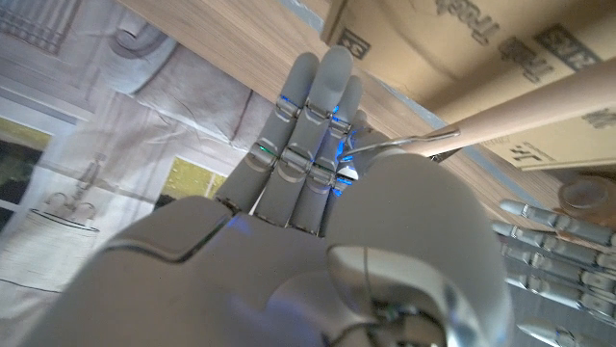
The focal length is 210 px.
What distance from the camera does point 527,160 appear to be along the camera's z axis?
0.172 m

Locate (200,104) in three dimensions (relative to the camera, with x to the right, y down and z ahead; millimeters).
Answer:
(-227, -144, 437)

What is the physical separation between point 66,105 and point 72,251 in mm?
234

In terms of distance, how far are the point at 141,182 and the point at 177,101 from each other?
15.9cm

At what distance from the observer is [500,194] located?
0.402 m

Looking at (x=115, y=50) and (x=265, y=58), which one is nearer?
(x=265, y=58)

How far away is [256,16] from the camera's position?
258 millimetres

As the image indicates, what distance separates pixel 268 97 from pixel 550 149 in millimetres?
433

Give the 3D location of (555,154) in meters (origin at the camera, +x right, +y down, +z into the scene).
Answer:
(0.175, -0.017, 0.153)

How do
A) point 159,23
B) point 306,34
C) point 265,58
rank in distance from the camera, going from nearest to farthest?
point 306,34, point 265,58, point 159,23

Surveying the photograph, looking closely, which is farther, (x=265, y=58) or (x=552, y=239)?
(x=265, y=58)

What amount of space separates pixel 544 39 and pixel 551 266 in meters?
0.267

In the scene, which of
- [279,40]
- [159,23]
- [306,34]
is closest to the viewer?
[306,34]

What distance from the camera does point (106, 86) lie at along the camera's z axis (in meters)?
0.392

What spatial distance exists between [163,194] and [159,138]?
0.100 m

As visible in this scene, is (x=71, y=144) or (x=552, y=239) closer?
(x=552, y=239)

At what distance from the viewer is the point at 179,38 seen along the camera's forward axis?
15.41 inches

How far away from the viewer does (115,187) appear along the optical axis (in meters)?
0.388

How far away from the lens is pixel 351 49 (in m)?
0.148

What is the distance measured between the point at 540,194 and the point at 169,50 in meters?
0.694

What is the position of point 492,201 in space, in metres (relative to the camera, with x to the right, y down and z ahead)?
(0.379, 0.041, 0.450)

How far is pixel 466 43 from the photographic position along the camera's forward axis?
11.6cm

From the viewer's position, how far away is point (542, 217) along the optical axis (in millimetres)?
256
